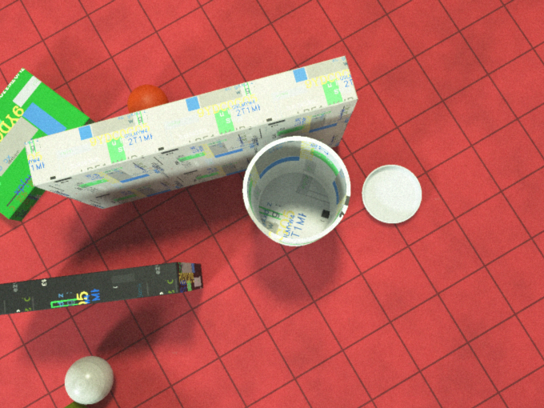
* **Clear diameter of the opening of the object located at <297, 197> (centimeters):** 7.6
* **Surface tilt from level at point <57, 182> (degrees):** 88
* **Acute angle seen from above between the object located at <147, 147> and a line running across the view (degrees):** 15
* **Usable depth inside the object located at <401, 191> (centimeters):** 0.7
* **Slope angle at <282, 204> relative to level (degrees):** 0
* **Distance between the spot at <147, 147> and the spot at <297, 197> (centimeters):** 17.9
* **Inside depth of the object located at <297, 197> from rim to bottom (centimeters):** 11.6
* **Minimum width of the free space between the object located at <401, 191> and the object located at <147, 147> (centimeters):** 4.2
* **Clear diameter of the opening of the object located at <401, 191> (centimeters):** 5.5
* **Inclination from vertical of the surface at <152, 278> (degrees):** 90
